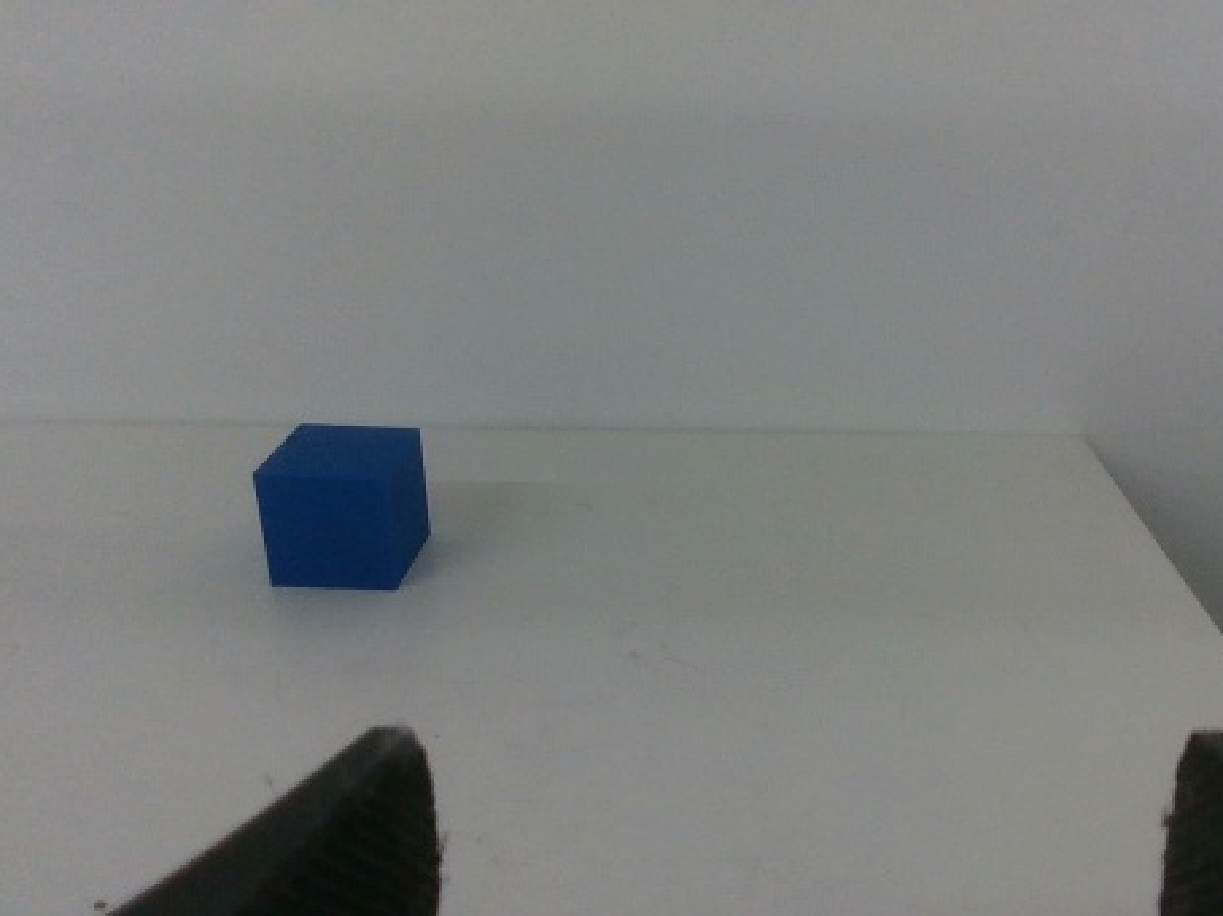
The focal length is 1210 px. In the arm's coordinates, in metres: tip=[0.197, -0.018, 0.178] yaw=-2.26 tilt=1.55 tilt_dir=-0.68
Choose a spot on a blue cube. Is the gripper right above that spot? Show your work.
Blue cube: pixel (340, 483)
Spot straight below the gripper: below the image
Gap right in the image ≈ -0.164 m
Gap up in the image ≈ 0.343 m
Image right, in the arm's axes = (cos(yaw), sin(yaw)) = (cos(-2.26), sin(-2.26)) = (-0.636, -0.772)
Image up, in the arm's axes = (-sin(yaw), cos(yaw)) = (0.772, -0.636)
Move = gap right * image right + gap up * image up = -0.164 * (-0.636, -0.772) + 0.343 * (0.772, -0.636) = (0.369, -0.092) m
New position = tip + move = (0.197, -0.018) + (0.369, -0.092) = (0.566, -0.110) m
Length of the move = sqrt(0.369^2 + (-0.092)^2) = 0.380 m
Lined up (within 0.02 m)? 0.380 >= 0.02, so no
